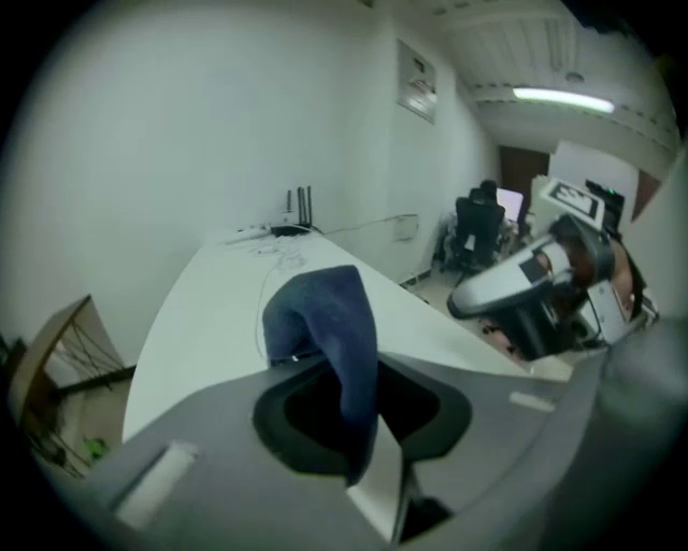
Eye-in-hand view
Question: What's the distance to the cloth at (x=321, y=318) from the camera position? (Unit: mm) A rough figure will do. Leave out the unit.
Answer: 81

Question: Give me the depth of the spot at pixel (x=371, y=367). (Unit: mm) A rough figure will do. Leave out the unit.
Answer: 82

Question: What depth would a depth sensor at the camera report for the spot at pixel (x=371, y=242)? (Unit: mm) A rough figure will do. Leave out the unit.
Answer: 1224

Question: What's the depth to the spot at pixel (x=253, y=246)? (Unit: mm) A rough figure will do. Leave out the unit.
Answer: 639

Question: Guess how far the spot at pixel (x=420, y=301) is from the lens. (Unit: mm) A rough figure will do. Leave out the unit.
Answer: 343

